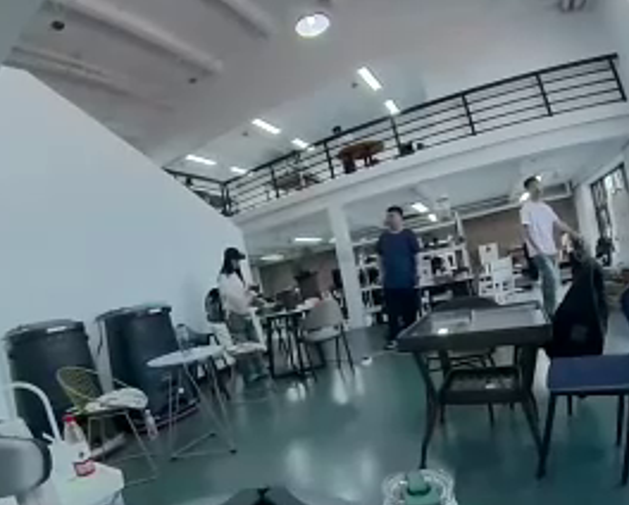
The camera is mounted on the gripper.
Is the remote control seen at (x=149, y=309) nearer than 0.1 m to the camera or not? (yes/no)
I don't see a remote control.

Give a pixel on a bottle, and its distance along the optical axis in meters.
(x=420, y=496), 0.4 m

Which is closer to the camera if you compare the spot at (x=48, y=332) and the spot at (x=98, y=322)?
the spot at (x=48, y=332)

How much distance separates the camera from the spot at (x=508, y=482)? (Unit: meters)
about 1.2 m

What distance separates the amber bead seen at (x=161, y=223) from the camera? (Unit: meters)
This image doesn't seem to have an amber bead in it.

